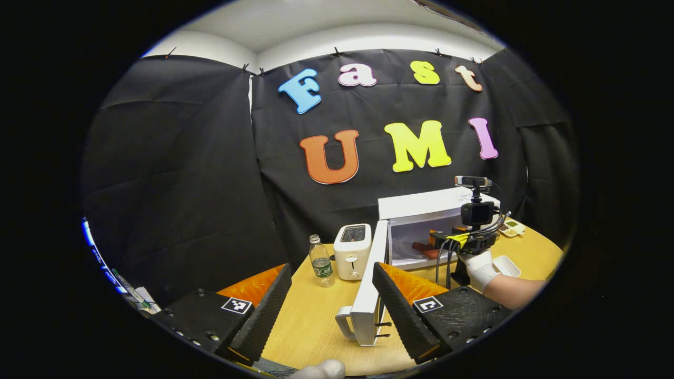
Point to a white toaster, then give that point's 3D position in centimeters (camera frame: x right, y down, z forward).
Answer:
(353, 251), at (5.1, 19.7, 45.5)

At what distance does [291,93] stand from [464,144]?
1.047 meters

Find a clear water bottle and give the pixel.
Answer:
(321, 260)

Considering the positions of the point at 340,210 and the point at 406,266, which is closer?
the point at 406,266

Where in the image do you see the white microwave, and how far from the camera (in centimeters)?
(426, 206), 45.7 centimeters

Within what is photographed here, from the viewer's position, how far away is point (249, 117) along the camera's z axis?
2.465ft

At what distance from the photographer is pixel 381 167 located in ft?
2.682

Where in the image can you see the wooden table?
(305,326)

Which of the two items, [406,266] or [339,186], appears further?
[339,186]

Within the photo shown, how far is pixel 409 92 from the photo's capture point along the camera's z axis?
73.4 cm

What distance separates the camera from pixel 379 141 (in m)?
0.804

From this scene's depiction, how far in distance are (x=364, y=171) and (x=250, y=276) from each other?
2.796 ft

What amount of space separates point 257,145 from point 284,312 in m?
0.857

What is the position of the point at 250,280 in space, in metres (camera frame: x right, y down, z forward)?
(-0.062, 0.075, 0.097)

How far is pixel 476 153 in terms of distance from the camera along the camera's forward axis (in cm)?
70.7

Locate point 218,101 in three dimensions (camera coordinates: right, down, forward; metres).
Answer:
(-0.590, -0.518, 0.575)

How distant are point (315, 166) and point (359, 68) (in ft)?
2.455

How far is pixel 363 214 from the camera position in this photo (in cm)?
83.8

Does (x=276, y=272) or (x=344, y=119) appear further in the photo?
(x=344, y=119)

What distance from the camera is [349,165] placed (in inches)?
32.57

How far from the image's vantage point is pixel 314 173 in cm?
84.1
